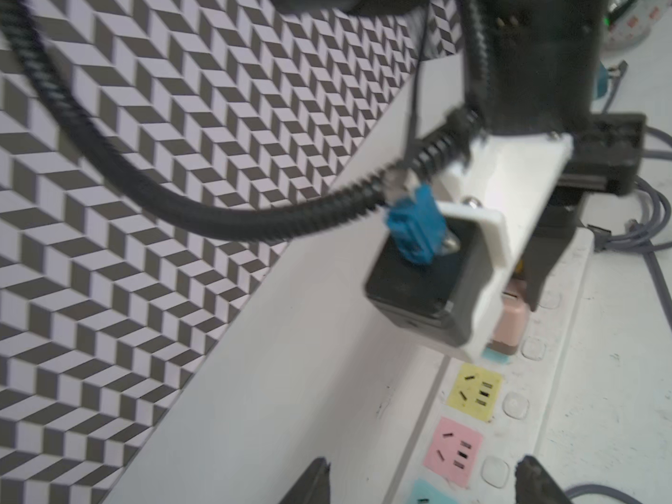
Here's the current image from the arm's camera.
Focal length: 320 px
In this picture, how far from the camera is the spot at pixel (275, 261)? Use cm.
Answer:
Approximately 56.3 cm.
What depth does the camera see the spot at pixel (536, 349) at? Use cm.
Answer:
Approximately 21.5 cm.
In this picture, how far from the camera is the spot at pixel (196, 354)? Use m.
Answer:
Approximately 0.503 m.
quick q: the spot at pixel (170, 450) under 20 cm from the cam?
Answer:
No.
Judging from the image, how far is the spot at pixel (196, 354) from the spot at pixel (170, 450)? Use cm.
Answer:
Approximately 12.2 cm.
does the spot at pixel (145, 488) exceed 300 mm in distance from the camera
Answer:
Yes.
